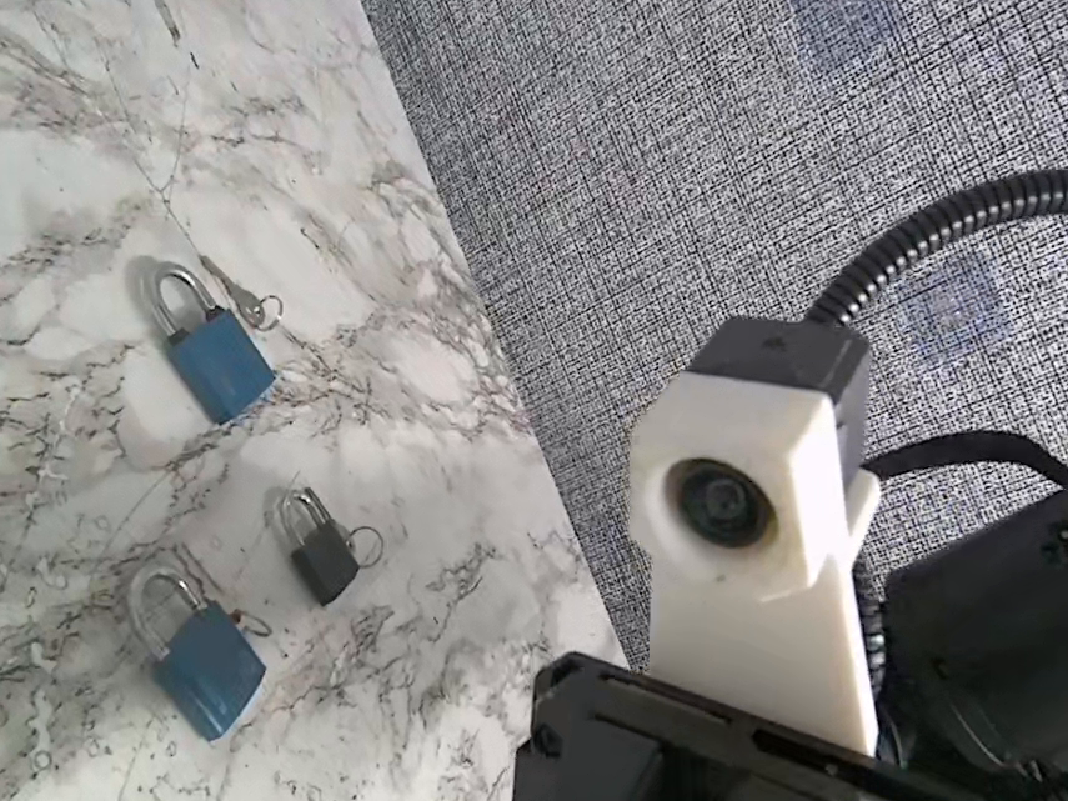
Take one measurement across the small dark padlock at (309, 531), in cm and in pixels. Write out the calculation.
True span: about 5.2 cm
Edge pixels: (287, 493), (344, 590)
Span in pixels = sqrt((344 - 287)^2 + (590 - 493)^2) = 113 px
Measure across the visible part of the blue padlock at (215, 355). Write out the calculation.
True span: about 7.4 cm
Edge pixels: (157, 269), (249, 406)
Span in pixels = sqrt((249 - 157)^2 + (406 - 269)^2) = 165 px
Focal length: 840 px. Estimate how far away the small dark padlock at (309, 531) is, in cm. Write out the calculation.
Distance = focal length * true span / span in pixels = 840 * 5.2 / 113 = 38.7 cm
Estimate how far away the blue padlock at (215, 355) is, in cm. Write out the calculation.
Distance = focal length * true span / span in pixels = 840 * 7.4 / 165 = 37.7 cm
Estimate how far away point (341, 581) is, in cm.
40.7
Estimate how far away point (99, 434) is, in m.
0.325
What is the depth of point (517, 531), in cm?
62.2
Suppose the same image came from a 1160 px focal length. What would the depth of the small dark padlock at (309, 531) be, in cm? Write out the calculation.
Distance = focal length * true span / span in pixels = 1160 * 5.2 / 113 = 53.4 cm
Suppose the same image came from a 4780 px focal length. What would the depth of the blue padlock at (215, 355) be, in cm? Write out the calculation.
Distance = focal length * true span / span in pixels = 4780 * 7.4 / 165 = 214.4 cm
